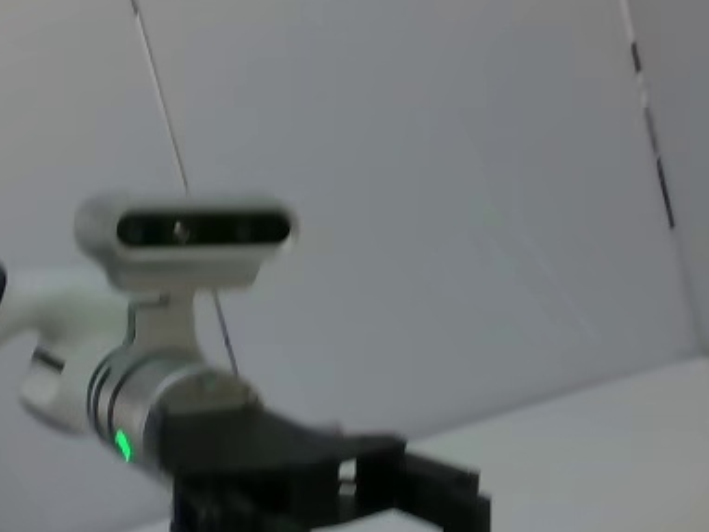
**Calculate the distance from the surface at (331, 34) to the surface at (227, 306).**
23.4 cm

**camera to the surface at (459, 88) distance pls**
94.4 cm

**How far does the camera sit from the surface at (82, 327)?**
59.1 cm

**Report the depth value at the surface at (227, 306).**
89.8 cm

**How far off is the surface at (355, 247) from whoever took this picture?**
92.5 cm

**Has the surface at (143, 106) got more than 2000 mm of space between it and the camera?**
No

